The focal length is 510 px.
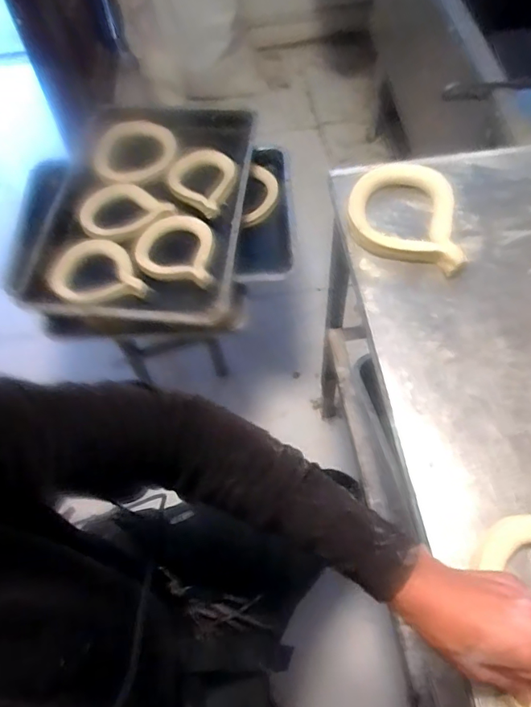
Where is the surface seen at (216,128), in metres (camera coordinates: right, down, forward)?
(-0.111, -0.506, 1.149)

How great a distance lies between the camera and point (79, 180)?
1079 millimetres

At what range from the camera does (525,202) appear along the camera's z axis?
696 millimetres

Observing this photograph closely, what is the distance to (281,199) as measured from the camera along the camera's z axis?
1132 millimetres

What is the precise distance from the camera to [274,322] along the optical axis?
1585mm

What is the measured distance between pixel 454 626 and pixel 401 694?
87.0 centimetres

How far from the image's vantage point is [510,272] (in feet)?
2.099

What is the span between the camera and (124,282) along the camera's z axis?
3.194 feet

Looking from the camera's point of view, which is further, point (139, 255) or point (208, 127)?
point (208, 127)

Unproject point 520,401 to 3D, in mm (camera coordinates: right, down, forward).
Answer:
(275, 52, 551)

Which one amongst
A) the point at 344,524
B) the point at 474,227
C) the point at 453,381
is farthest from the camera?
the point at 474,227

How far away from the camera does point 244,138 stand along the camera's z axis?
111.8 centimetres

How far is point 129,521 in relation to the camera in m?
0.647

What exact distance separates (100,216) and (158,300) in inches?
9.57

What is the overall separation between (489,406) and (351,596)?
0.811m

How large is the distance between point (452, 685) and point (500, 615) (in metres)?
0.876

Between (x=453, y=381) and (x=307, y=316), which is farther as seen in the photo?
(x=307, y=316)

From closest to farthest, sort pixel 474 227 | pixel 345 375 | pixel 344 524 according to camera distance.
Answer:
pixel 344 524 → pixel 474 227 → pixel 345 375

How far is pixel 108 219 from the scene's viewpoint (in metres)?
1.061

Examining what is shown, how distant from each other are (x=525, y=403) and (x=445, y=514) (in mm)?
155

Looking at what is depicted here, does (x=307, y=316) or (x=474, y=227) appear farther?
(x=307, y=316)

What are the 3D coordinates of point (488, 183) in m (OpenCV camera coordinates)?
(0.319, -0.244, 0.731)

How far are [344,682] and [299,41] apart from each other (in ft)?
7.320
